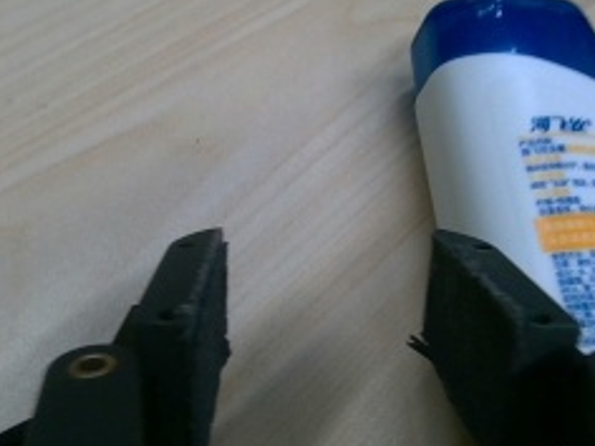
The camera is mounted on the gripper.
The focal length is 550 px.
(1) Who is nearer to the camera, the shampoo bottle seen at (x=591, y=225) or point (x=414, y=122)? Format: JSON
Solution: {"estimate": "shampoo bottle seen at (x=591, y=225)"}
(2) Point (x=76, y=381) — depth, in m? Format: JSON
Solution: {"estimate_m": 0.062}
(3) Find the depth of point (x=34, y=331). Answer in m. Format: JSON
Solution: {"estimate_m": 0.120}
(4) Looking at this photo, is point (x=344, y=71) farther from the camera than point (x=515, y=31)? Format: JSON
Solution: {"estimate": true}
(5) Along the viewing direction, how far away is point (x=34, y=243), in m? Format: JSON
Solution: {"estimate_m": 0.128}
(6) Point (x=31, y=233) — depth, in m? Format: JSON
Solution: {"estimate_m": 0.130}
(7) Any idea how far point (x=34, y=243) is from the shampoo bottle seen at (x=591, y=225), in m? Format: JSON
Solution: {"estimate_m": 0.122}
